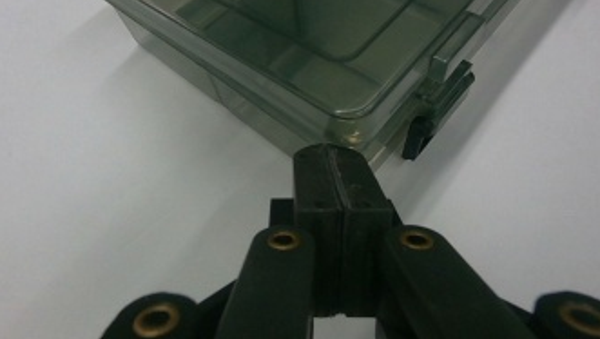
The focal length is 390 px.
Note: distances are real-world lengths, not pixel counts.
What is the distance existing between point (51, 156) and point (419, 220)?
0.480 ft

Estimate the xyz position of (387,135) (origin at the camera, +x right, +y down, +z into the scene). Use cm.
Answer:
(2.4, -1.0, 11.0)

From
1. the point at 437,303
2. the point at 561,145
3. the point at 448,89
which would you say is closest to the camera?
the point at 437,303

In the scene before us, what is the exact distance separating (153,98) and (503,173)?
141 millimetres

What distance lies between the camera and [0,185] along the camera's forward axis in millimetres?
155

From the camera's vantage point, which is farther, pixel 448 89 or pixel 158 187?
pixel 158 187

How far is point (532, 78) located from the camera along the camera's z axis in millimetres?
154

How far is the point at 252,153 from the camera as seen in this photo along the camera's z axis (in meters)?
0.15

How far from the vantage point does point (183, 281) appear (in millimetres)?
132

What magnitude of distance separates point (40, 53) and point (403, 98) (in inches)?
6.95

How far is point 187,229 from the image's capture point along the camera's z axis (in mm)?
140

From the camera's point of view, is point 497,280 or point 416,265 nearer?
point 416,265

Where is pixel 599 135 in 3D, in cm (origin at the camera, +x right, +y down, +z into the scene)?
(10.7, -1.2, 14.1)

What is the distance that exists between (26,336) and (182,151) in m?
0.08

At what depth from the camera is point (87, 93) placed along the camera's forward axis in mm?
172

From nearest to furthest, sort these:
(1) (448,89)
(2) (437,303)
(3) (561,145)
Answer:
(2) (437,303) → (1) (448,89) → (3) (561,145)

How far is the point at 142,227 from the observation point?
0.14 metres

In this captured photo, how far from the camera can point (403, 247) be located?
70mm

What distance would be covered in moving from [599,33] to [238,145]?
0.15 meters

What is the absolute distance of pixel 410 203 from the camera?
0.447ft

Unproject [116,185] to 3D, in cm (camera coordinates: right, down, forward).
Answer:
(-7.1, 0.6, 15.0)

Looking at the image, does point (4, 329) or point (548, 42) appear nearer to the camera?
point (4, 329)

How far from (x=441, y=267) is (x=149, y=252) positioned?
105 mm
